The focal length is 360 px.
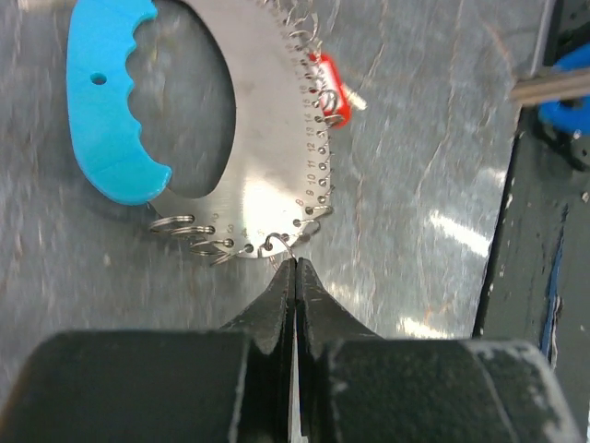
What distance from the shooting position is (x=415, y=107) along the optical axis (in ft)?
0.838

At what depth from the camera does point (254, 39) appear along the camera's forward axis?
0.673ft

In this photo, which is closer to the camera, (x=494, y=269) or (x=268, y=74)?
(x=268, y=74)

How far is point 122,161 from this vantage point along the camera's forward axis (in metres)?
0.150

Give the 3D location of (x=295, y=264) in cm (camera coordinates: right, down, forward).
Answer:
(-0.2, 1.7, 14.4)

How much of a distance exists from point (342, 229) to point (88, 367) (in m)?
0.187

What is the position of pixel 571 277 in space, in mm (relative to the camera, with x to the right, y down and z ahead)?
(216, 43, 285)

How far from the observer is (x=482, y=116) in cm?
28.3

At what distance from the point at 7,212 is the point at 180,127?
8.4 cm

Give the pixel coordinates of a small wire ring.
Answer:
[280,244]

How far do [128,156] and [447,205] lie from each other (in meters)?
0.202

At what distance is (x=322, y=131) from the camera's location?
0.665 ft

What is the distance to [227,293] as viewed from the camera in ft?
0.591

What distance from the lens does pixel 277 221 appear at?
0.609 feet

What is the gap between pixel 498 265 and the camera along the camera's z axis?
0.852ft

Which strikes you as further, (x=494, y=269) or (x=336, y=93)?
(x=494, y=269)

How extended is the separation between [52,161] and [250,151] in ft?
0.298

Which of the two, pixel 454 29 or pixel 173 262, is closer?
pixel 173 262
